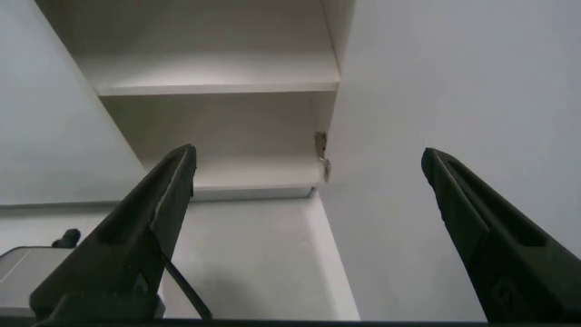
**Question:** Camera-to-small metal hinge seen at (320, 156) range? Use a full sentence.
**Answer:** The small metal hinge seen at (320, 156) lies at roughly 615 mm from the camera.

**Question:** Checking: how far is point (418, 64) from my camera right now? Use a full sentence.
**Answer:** In this image, the depth of point (418, 64) is roughly 258 mm.

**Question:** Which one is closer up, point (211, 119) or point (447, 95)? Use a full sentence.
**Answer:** Comparing point (211, 119) with point (447, 95), the nearer to the camera is point (447, 95).

